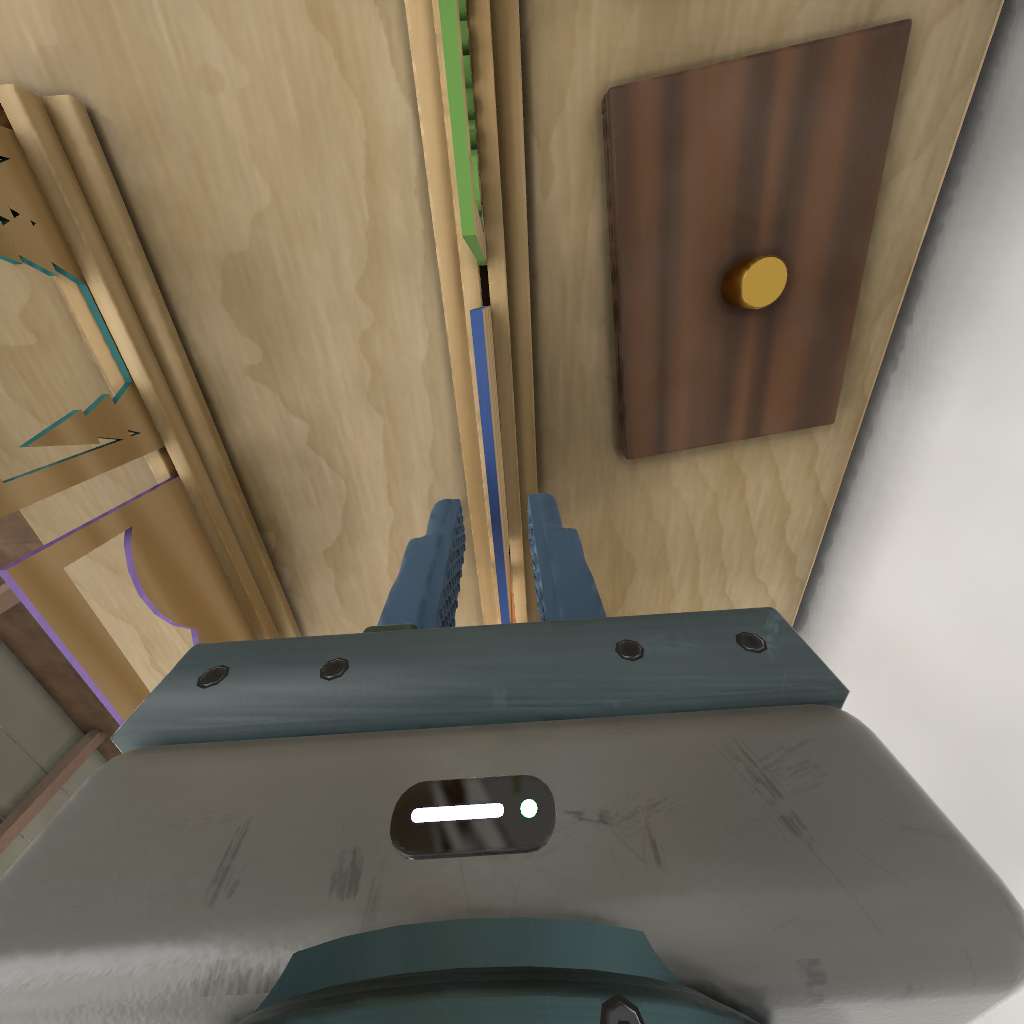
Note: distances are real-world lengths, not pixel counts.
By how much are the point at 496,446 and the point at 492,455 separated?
22 millimetres

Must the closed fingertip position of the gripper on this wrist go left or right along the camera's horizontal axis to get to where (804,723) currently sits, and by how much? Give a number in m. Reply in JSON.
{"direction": "right", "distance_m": 0.046}

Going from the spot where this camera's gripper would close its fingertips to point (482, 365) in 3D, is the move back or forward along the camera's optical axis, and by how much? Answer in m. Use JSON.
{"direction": "back", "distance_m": 0.026}

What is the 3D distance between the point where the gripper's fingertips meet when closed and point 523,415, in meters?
0.118

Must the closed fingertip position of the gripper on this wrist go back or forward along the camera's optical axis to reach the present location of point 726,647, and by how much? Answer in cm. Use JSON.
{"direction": "back", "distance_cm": 9.5}

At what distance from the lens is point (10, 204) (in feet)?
0.596

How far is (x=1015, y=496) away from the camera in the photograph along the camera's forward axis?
20.6cm

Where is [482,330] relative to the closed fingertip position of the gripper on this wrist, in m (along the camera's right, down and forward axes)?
(-0.003, -0.062, -0.031)

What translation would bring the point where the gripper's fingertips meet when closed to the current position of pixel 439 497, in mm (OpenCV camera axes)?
(-46, -13, 132)

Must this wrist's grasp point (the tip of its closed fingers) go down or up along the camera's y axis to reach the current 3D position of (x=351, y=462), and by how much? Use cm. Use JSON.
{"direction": "up", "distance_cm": 3.7}

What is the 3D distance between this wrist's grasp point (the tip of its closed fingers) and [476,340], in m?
0.066

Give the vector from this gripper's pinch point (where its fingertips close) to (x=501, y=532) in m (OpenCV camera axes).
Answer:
(0.002, 0.006, 0.005)

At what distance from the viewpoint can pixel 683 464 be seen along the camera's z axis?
0.289 m

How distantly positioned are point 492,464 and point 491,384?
0.116 ft

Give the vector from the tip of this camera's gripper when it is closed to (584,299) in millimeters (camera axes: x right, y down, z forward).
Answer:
(49, -128, 75)

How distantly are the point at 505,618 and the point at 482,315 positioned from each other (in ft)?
0.420

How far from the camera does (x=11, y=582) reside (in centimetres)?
17.4

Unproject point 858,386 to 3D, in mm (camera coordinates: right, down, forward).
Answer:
(227, -82, 266)

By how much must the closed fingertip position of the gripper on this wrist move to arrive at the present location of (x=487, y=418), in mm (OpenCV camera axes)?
(-2, -36, -17)

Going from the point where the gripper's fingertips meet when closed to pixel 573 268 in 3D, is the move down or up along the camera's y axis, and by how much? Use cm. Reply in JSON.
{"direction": "up", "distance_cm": 14.1}
